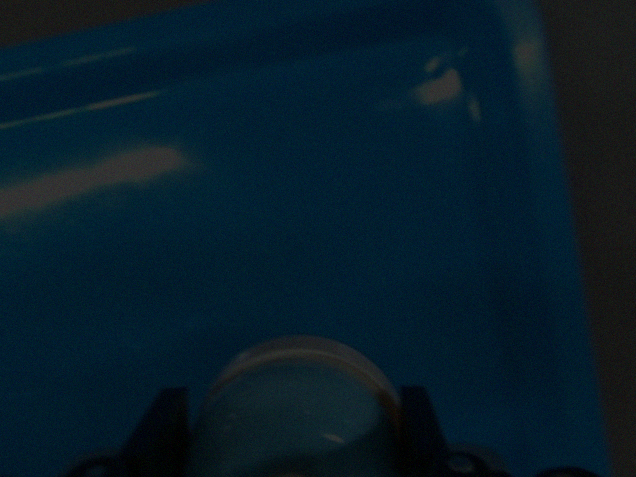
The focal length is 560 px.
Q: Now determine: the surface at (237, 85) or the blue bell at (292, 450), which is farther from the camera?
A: the surface at (237, 85)
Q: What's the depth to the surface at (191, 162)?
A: about 0.252 metres
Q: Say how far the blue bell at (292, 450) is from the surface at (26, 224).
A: about 0.194 metres
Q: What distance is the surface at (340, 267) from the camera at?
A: about 0.251 metres
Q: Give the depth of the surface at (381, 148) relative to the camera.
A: about 0.241 metres
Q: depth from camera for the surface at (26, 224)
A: about 0.264 metres
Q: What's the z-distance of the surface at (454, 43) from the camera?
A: about 0.230 metres
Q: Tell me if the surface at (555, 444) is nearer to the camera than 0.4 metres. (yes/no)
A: yes
